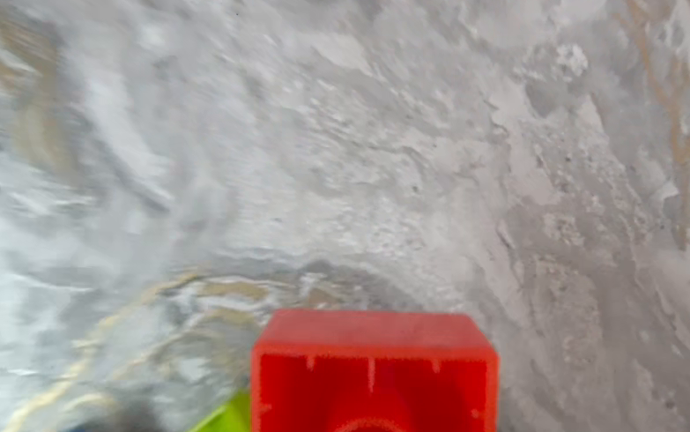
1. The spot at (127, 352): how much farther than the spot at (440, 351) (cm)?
8.7 cm.
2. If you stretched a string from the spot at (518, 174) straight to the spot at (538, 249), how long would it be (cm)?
2.0 cm.
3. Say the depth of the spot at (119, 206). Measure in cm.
16.6 cm.
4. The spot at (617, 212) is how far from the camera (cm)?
16.0 cm.
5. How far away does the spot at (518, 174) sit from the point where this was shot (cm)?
16.2 cm.
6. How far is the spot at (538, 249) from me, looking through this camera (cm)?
16.1 cm.
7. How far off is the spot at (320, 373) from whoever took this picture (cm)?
8.2 cm.
